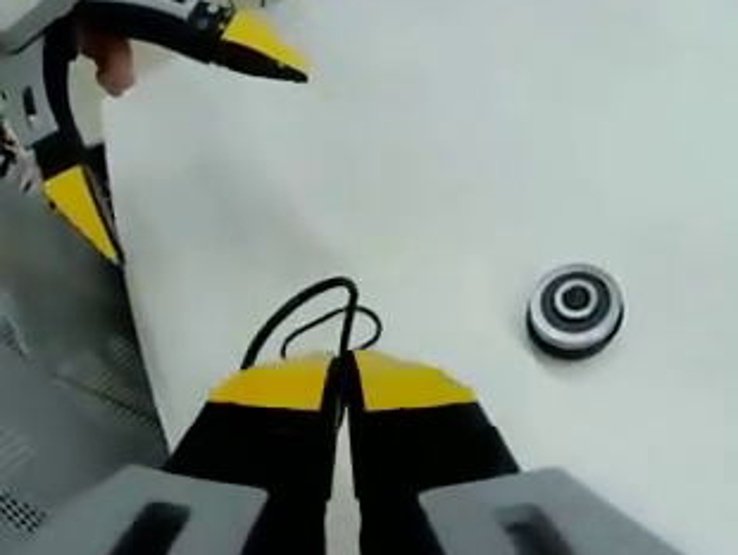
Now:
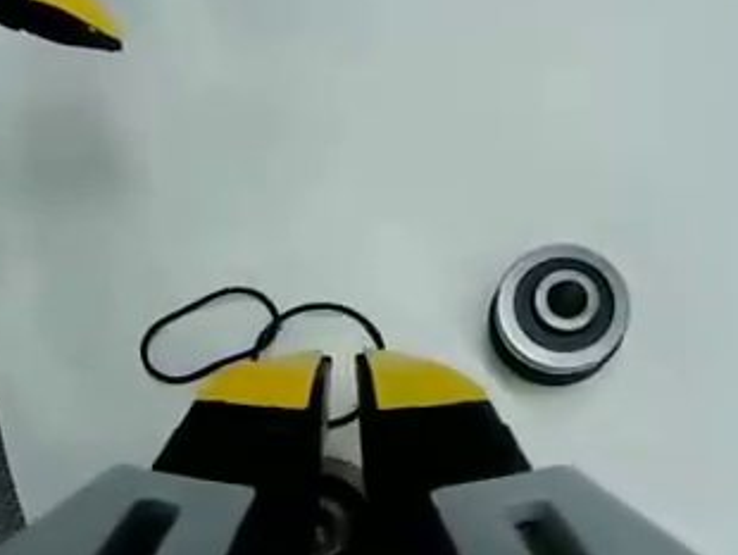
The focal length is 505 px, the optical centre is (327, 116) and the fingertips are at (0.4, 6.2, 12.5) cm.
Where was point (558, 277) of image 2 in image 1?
[571, 284]
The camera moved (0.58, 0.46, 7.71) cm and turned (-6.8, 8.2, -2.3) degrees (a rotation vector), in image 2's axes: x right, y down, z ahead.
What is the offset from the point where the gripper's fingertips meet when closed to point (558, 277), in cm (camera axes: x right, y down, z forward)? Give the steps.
In image 1: (571, 284)
Lens distortion: too large to triangulate
Estimated depth ~ 13.2 cm
Right of the camera ~ 6.8 cm
Down from the camera ~ 4.7 cm
From the fingertips = (right, down, depth) - fingertips = (6.8, 4.7, 13.2) - (0.4, 6.2, 12.5) = (6.4, -1.5, 0.7) cm
Would closing now pinch that exact spot? no
